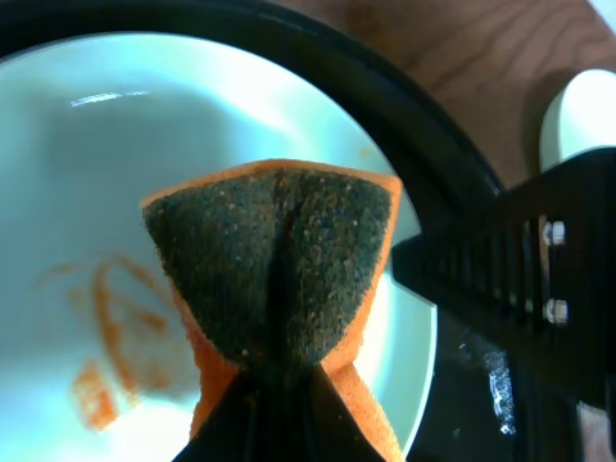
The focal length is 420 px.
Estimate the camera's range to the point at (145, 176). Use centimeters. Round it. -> About 15 centimeters
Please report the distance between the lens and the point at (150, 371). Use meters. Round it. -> About 0.14 meters
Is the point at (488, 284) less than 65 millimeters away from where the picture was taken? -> No
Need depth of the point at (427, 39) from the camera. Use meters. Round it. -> About 0.28 meters
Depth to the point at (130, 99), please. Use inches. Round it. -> About 6 inches
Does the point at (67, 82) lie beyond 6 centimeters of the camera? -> Yes
